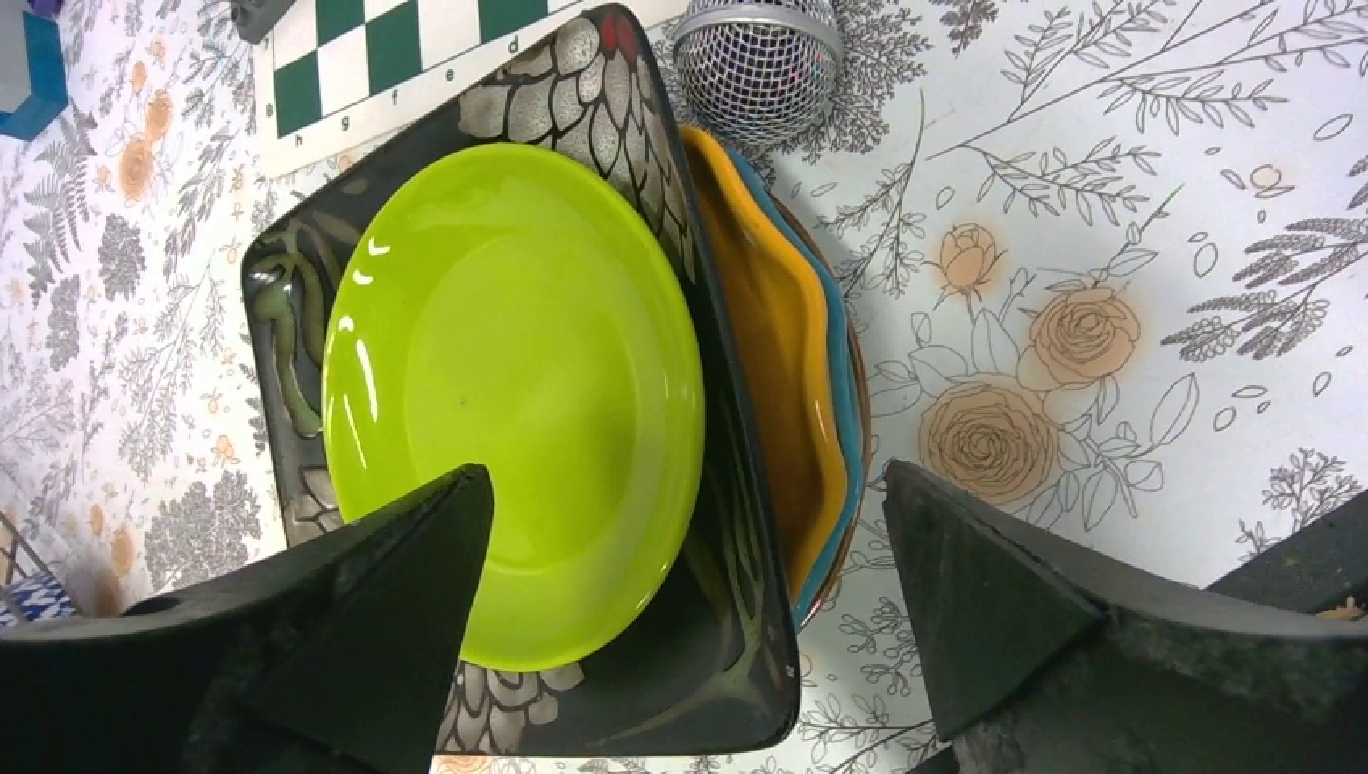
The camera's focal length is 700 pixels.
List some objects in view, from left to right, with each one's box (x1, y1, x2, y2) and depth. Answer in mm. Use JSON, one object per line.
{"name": "green white chessboard", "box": [253, 0, 687, 176], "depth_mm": 348}
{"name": "green plate", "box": [323, 144, 703, 672], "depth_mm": 203}
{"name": "metal mesh cup", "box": [674, 0, 844, 150], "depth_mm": 195}
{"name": "orange plate", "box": [681, 127, 847, 603], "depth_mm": 181}

